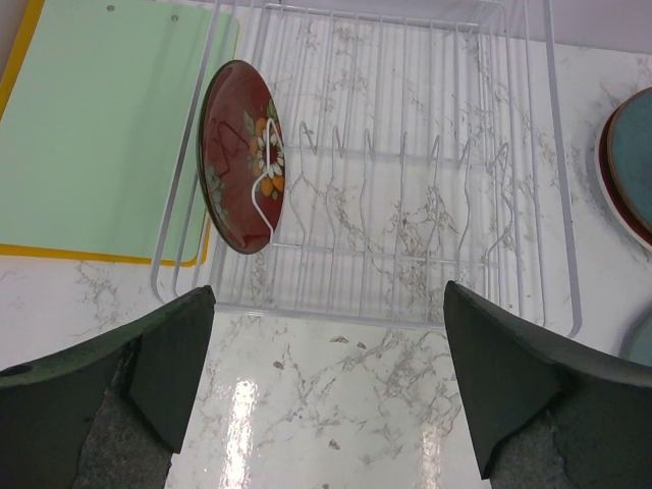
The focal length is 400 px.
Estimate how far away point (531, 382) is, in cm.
8.3
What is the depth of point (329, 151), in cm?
44.0
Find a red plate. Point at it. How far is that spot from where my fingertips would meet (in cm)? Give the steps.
Where the fingertips would meet: pixel (327, 295), depth ≈ 14.9 cm
Red plate: pixel (238, 106), depth ≈ 33.6 cm
Forward = object depth - fingertip depth = 33.6 - 14.9 = 18.7 cm
Right of the fingertips ≈ -7.7 cm
Down from the fingertips ≈ -13.6 cm
Total distance = √(forward² + right² + down²) = √(18.7² + (-7.7)² + (-13.6)²) = 24.4 cm
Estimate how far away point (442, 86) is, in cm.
47.4
